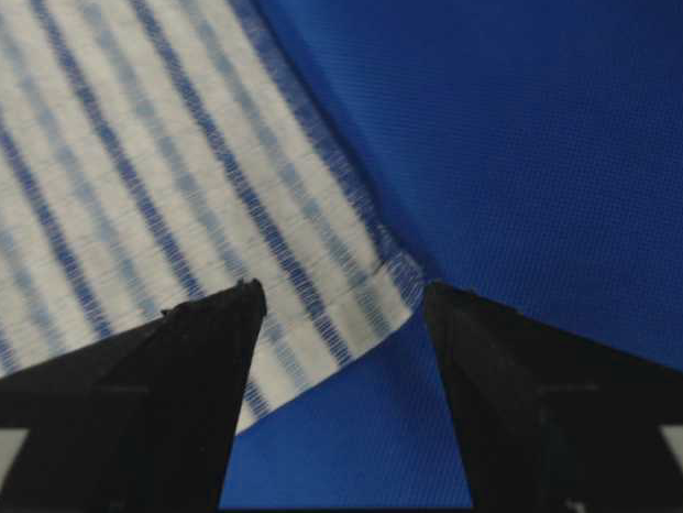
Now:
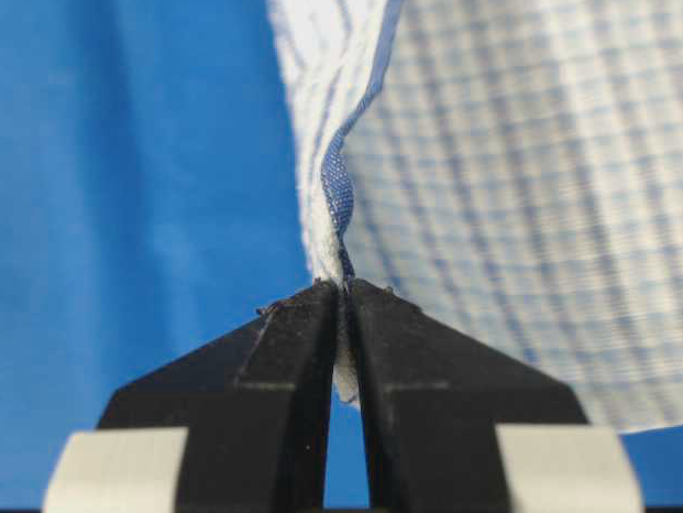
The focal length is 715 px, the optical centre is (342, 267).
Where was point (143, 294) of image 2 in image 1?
out of view
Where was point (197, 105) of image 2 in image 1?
out of view
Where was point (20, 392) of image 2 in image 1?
out of view
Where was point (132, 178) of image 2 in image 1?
out of view
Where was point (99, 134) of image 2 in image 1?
out of view
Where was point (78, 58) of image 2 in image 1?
out of view
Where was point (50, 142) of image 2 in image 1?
out of view
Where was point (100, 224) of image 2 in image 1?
out of view
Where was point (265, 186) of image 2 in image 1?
out of view
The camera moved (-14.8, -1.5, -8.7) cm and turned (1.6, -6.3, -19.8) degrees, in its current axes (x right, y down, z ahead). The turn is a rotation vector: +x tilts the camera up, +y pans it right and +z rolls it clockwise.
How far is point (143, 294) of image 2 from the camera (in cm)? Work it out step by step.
Match in image 1: out of view, so can't triangulate
Estimated depth: about 30.3 cm
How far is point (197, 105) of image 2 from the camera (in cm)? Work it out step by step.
Match in image 1: out of view, so can't triangulate
Estimated depth: about 31.7 cm
